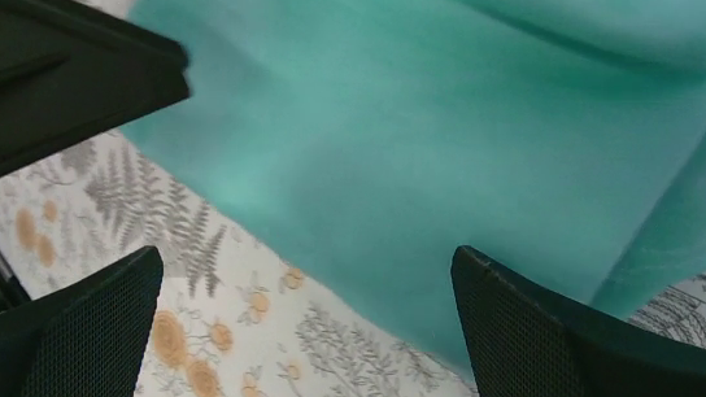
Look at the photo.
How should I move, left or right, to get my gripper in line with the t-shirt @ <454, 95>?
right
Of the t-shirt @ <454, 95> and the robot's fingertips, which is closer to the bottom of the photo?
the robot's fingertips
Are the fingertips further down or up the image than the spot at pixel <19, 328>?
up
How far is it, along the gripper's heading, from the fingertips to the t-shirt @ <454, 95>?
7.0 centimetres
